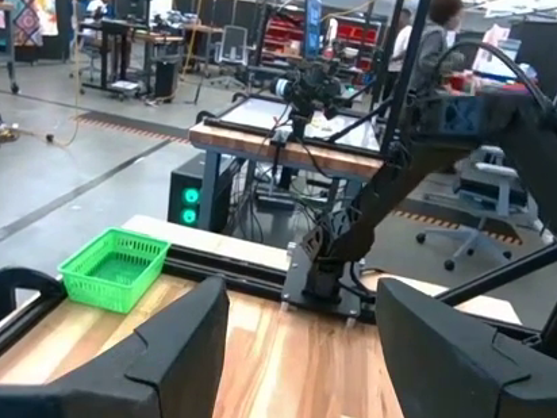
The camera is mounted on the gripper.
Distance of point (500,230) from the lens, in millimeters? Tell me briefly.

The depth of point (500,230) is 3506 mm.

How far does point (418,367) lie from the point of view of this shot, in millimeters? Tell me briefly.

The camera sees point (418,367) at a depth of 84 mm.

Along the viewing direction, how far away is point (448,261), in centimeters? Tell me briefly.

Point (448,261) lies at roughly 292.5 cm from the camera.

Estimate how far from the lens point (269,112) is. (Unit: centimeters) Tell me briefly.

Measured from the camera, point (269,112) is 217.3 cm away.

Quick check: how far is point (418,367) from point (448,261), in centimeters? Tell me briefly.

In the real scene, point (418,367) and point (448,261) are separated by 306.4 cm, point to point.

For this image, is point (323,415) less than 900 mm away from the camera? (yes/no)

yes

